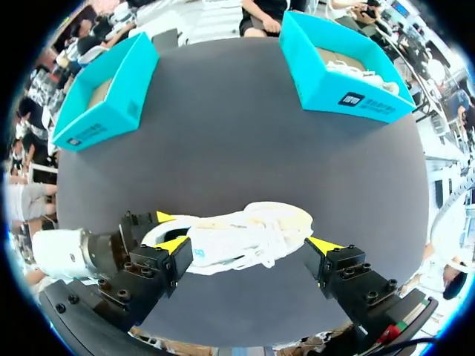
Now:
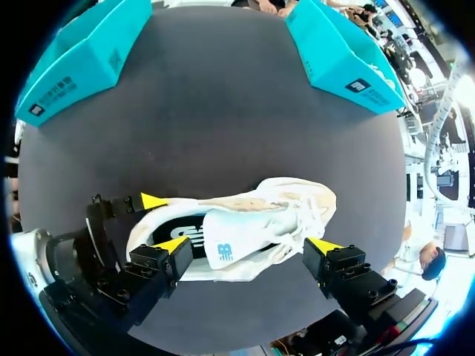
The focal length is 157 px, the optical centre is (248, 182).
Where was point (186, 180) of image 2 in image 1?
[192, 201]
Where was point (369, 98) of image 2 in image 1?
[370, 108]
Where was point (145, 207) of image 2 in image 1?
[159, 220]
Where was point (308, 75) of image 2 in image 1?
[300, 98]
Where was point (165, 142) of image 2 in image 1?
[177, 173]
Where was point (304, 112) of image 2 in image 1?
[295, 137]
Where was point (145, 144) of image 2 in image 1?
[162, 174]
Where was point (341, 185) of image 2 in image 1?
[337, 205]
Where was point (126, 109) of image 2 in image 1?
[147, 146]
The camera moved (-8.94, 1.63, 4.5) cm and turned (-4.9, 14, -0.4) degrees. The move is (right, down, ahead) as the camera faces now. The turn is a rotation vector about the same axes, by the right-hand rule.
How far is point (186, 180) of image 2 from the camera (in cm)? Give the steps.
Match in image 1: (192, 201)
Lens distortion: small
Corrected for the turn = (192, 201) rotated by (4.9, -14, 0.4) degrees = (144, 188)
Disparity in x = 144 − 186 = -42 px
Pixels from centre = 144 − 248 = -104 px
Depth = (focal length × move right − pixels from centre × move ahead) / disparity = (157 × (-8.94) − (-104) × 4.5) / (-42) = (-1403.58 − (-468)) / (-42) = -935.58 / (-42) = 22.3 cm
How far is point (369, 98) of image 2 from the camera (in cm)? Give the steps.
Match in image 1: (370, 108)
Lens distortion: too large to triangulate
Depth by eye ≈ 29.2 cm
